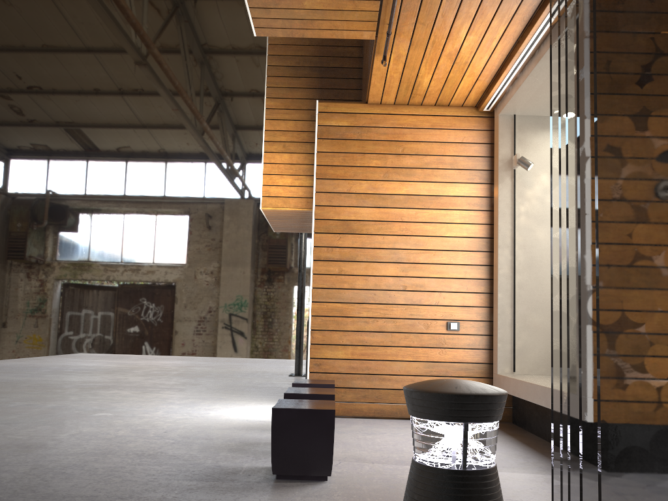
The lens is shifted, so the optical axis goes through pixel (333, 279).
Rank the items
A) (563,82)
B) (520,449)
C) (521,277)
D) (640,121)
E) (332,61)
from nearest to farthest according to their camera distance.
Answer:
1. (640,121)
2. (563,82)
3. (520,449)
4. (521,277)
5. (332,61)

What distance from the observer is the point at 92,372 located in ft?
31.8

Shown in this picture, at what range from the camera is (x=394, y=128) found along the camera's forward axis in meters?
5.69

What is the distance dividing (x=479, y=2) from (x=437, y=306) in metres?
2.69

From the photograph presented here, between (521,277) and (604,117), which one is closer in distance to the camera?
(604,117)

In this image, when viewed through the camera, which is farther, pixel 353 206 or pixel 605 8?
pixel 353 206

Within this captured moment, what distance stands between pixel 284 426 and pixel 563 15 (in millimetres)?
2416

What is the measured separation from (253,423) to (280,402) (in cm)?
169

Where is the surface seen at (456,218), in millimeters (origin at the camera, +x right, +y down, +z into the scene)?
(1194, -594, 5610)

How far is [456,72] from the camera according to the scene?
16.3 feet

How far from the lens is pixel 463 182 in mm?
5642

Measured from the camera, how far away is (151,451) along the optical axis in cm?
377

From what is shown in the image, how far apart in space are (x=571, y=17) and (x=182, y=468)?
3.01m

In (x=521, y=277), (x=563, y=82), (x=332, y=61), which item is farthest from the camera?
(x=332, y=61)

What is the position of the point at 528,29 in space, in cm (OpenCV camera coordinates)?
(141, -182, 419)

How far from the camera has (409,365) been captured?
18.0ft

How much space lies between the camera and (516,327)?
5.33 meters

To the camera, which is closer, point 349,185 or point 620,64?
point 620,64

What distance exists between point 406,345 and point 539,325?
1.24 metres

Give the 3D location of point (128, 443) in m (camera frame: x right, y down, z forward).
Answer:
(-1.41, 1.13, 3.97)

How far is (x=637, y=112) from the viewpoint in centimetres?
108

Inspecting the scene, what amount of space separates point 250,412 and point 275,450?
2.60 m

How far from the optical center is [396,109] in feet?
18.7
